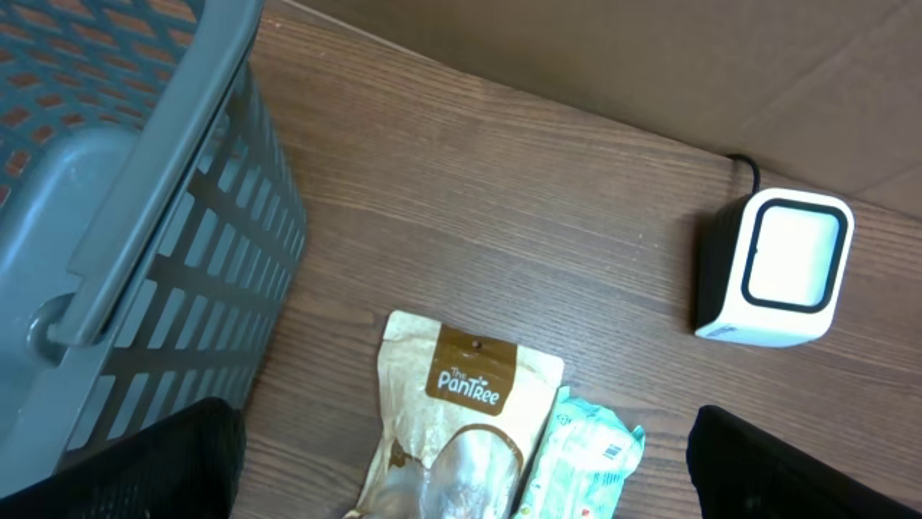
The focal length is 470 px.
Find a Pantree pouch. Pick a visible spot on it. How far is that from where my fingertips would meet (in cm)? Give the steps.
Where the fingertips would meet: pixel (457, 426), depth: about 9.5 cm
Pantree pouch: pixel (468, 384), depth: about 36.8 cm
Forward = object depth - fingertip depth = 36.8 - 9.5 = 27.3 cm
Right of the fingertips: about 0.6 cm
Down from the fingertips: about 6.3 cm
Straight-line distance = sqrt(forward^2 + right^2 + down^2) = sqrt(27.3^2 + 0.6^2 + 6.3^2) = 28.0 cm
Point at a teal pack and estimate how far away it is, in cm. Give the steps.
Pixel: (591, 451)
Edge pixels: (539, 451), (623, 481)
Size in pixels = sqrt((623 - 539)^2 + (481 - 451)^2) = 89 px
Real size: about 7.3 cm
Depth = focal length * real size / size in pixels = 470 * 7.3 / 89 = 38.6 cm
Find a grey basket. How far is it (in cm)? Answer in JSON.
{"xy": [151, 209], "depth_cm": 14.8}
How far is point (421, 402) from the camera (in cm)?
35.8
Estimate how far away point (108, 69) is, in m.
0.329
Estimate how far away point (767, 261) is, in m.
0.360
